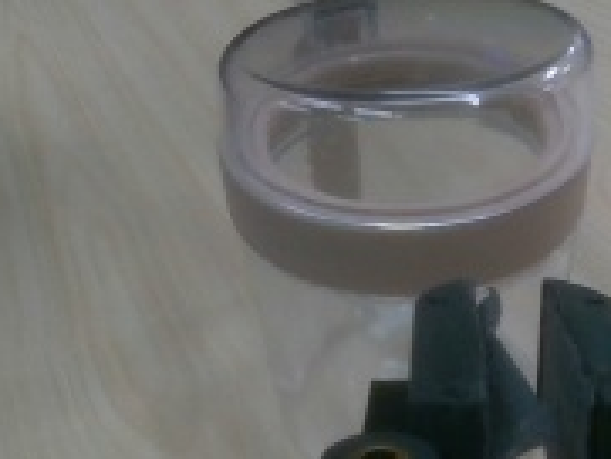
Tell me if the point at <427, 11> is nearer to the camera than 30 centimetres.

yes

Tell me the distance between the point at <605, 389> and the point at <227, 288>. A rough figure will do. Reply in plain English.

The point at <605, 389> and the point at <227, 288> sit about 20 centimetres from each other.

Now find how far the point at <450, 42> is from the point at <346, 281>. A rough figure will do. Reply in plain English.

The point at <450, 42> lies at a distance from the point at <346, 281> of about 7 centimetres.

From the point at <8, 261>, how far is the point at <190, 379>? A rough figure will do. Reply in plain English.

A string stretched from the point at <8, 261> to the point at <190, 379> would measure 10 centimetres.

